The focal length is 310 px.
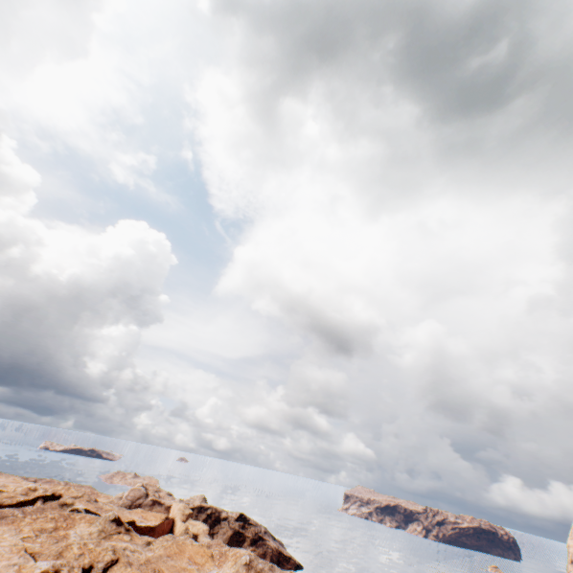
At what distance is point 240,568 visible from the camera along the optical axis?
2333 inches

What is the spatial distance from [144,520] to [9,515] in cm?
3049

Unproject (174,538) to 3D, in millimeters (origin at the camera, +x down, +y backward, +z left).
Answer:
(49147, -59803, 21966)

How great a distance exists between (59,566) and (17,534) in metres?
16.4

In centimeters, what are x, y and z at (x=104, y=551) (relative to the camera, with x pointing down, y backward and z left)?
(3435, -3962, 2369)

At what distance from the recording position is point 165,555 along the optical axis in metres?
45.7

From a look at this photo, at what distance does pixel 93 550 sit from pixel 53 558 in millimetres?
4275

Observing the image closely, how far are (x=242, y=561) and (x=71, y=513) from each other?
33.0m

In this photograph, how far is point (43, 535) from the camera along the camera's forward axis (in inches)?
1791

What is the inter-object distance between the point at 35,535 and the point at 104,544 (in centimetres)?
1332

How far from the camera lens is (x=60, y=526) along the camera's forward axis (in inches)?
1952

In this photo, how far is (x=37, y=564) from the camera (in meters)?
33.6

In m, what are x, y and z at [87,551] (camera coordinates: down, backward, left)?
(33.35, -38.41, 25.17)

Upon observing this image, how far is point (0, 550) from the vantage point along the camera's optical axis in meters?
35.8

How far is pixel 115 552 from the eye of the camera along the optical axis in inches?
1584

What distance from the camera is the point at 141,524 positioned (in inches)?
2582

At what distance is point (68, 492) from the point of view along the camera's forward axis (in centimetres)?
6892

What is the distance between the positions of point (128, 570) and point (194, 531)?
45230 millimetres
